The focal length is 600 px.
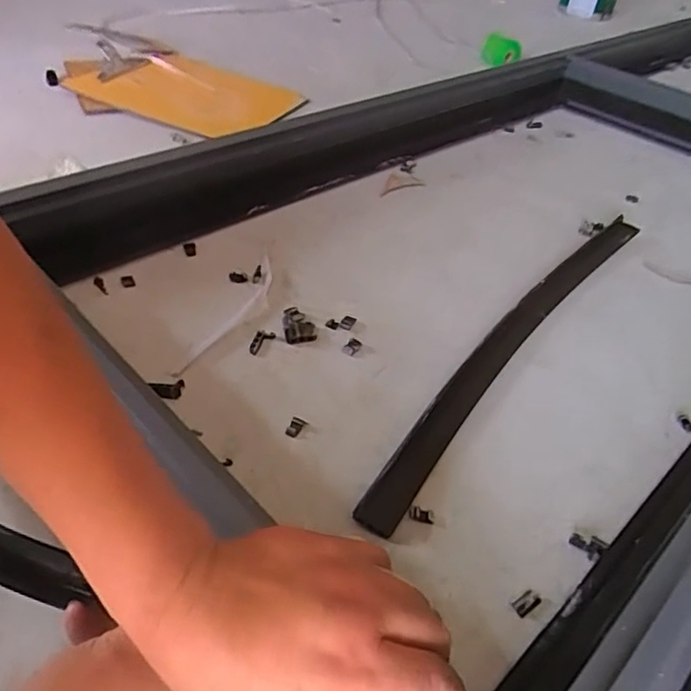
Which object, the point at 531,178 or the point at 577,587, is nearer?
the point at 577,587

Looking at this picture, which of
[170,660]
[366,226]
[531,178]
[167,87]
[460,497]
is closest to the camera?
[170,660]

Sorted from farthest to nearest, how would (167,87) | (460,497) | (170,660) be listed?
(167,87) → (460,497) → (170,660)

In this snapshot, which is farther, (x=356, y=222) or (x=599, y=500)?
(x=356, y=222)

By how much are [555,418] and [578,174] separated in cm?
50.8

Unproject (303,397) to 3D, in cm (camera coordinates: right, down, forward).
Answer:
(-3.4, 4.2, 48.3)

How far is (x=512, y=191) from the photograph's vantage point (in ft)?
2.708

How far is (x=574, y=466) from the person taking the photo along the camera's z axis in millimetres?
459

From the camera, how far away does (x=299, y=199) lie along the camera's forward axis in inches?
29.30

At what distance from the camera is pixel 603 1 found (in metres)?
1.676

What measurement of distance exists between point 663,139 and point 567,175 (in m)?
0.254

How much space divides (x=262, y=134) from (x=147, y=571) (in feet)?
1.875

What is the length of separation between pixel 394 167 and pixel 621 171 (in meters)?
0.352

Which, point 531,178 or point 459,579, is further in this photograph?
point 531,178

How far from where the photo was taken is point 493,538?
1.337ft

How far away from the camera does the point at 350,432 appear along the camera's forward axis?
0.460m

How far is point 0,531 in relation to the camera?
1.017 ft

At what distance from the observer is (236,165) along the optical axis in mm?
673

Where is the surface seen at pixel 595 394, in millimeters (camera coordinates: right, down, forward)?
(221, 44, 528)

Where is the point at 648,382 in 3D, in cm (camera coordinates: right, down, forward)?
(28.2, 3.5, 55.4)

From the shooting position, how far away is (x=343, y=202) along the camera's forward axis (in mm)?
742

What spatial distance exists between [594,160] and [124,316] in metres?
0.737

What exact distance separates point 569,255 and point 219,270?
395mm
